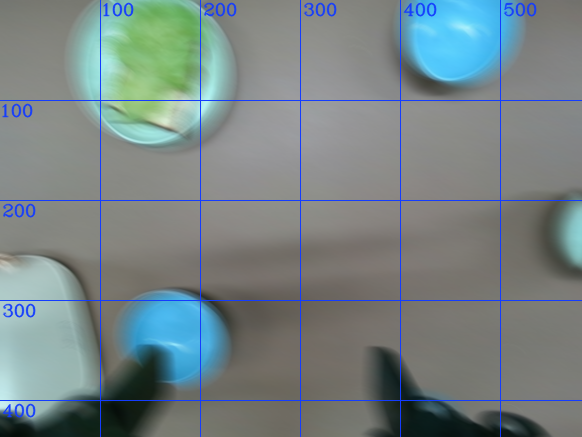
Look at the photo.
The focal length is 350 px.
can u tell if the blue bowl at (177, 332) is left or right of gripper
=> Left.
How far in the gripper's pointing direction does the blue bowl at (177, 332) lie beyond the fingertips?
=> Approx. 35.3 centimetres.
